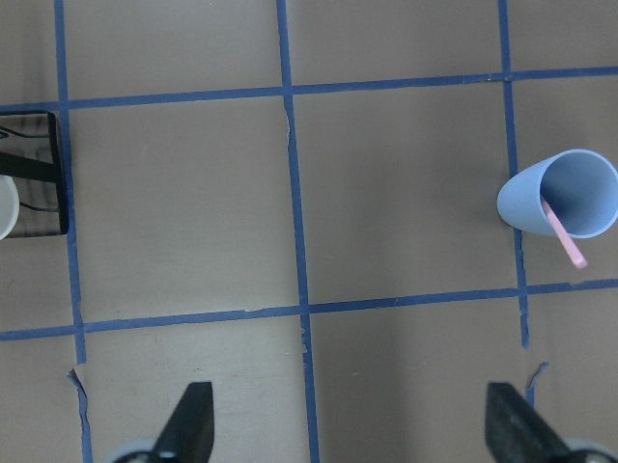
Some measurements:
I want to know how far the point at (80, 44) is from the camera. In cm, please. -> 47.9 cm or so.
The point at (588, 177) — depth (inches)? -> It's roughly 16.7 in from the lens.
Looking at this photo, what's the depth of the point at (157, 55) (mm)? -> Maybe 482 mm.
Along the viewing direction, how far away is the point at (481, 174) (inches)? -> Roughly 19.4 in from the viewpoint.
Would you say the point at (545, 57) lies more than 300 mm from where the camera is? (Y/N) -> Y
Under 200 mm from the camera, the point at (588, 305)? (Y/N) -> N
